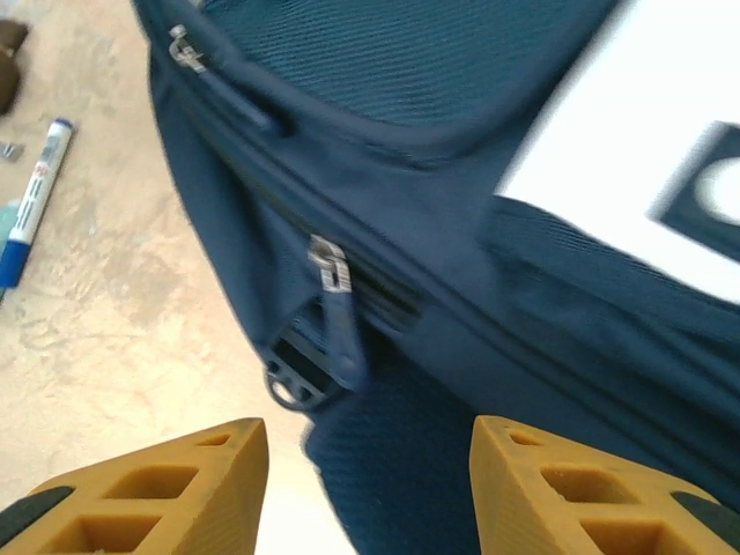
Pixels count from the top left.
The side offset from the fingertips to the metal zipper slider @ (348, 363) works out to 8 millimeters left.
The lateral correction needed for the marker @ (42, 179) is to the left.
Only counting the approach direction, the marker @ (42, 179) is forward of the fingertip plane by 278 millimeters.
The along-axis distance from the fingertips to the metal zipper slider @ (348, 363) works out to 41 millimeters.
